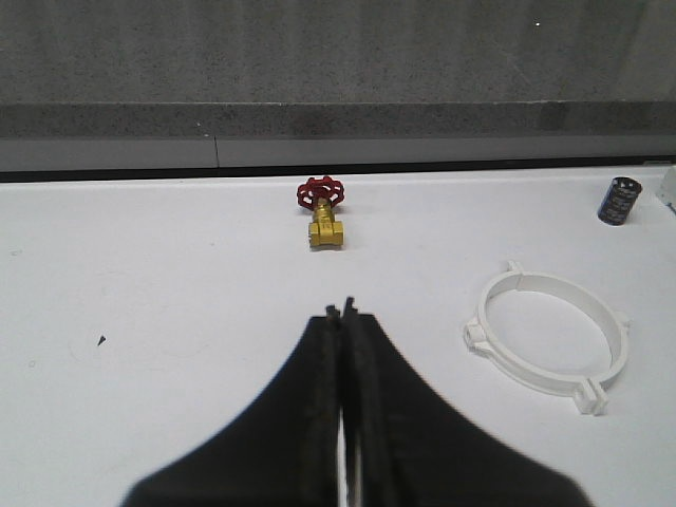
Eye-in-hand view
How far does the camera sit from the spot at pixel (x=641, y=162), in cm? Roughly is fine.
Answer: It's roughly 68 cm from the lens.
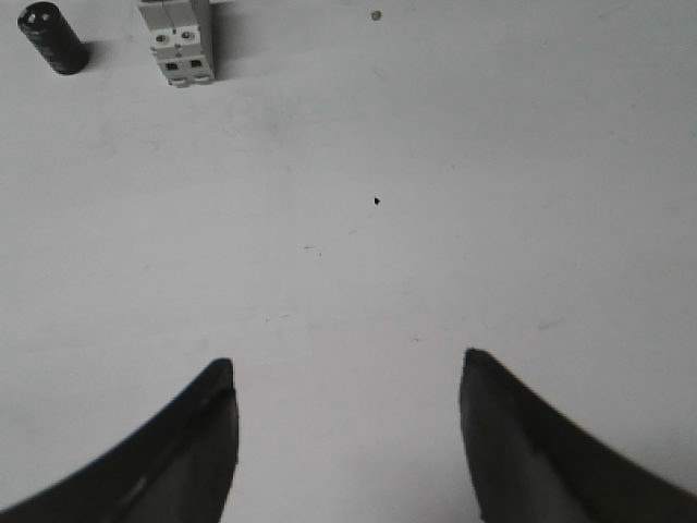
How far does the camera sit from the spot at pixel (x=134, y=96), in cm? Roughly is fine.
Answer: It's roughly 41 cm from the lens.
